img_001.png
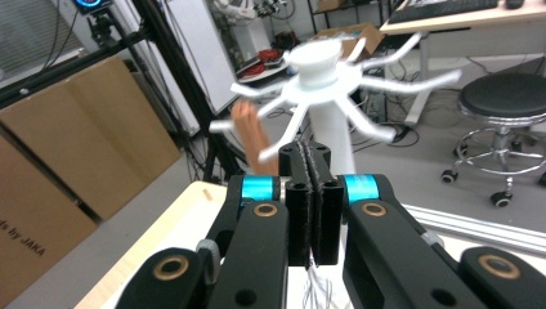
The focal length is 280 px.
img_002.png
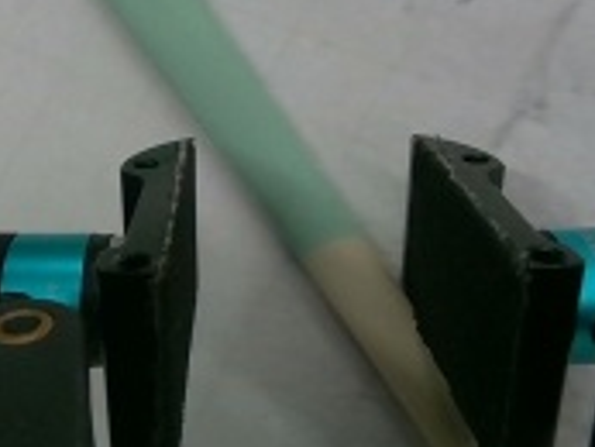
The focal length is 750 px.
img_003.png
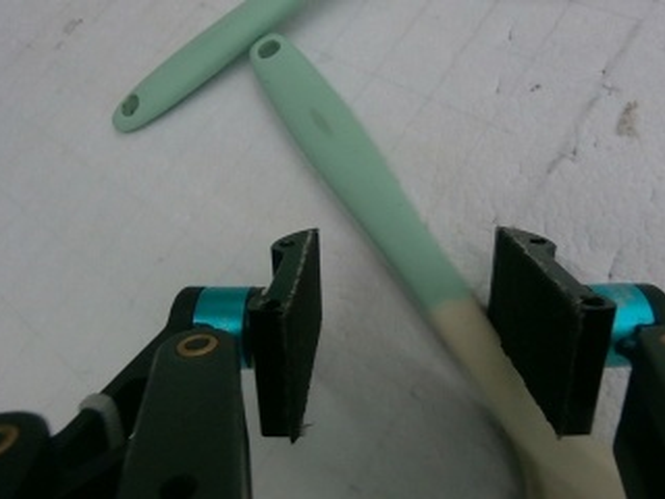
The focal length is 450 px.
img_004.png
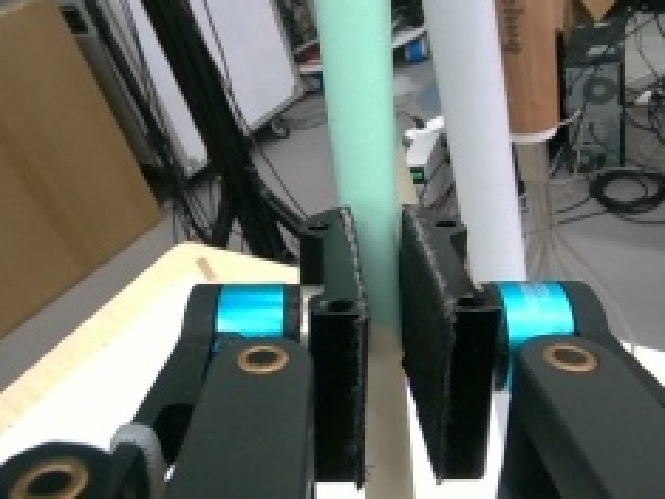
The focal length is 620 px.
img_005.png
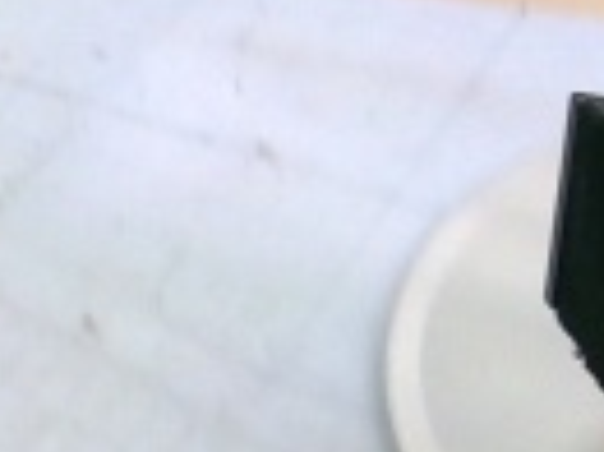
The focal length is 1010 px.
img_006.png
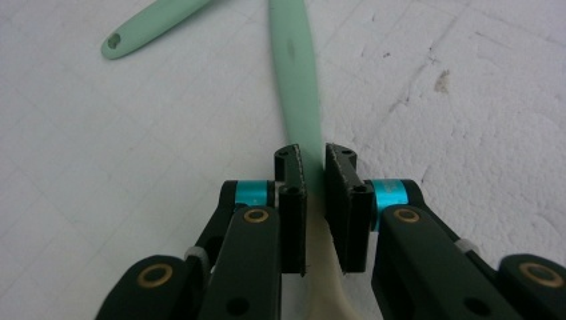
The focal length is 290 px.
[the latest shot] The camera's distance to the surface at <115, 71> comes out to fourteen centimetres.
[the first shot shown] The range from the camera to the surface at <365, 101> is one hundred seventy-one centimetres.
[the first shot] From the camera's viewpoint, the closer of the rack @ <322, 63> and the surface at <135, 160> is the rack @ <322, 63>.
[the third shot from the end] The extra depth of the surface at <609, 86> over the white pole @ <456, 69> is one hundred forty-six centimetres.
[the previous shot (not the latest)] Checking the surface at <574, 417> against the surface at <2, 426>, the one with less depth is the surface at <574, 417>.
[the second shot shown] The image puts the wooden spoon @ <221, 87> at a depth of twelve centimetres.
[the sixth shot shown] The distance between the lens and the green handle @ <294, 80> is twelve centimetres.
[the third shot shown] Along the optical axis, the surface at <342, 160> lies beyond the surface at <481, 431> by three centimetres.
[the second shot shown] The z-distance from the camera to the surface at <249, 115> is twelve centimetres.
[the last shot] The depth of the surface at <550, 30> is eleven centimetres.
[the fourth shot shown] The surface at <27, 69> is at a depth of one hundred eighty-eight centimetres.
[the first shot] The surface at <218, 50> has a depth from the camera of two hundred fifty-one centimetres.
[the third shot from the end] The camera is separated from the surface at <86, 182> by two hundred ten centimetres.
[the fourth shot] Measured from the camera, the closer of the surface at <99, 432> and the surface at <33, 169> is the surface at <99, 432>.
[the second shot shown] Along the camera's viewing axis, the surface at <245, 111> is twelve centimetres out.
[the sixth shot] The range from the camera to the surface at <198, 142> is twelve centimetres.
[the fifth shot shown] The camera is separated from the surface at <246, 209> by forty-seven centimetres.
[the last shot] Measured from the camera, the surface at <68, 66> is fourteen centimetres away.
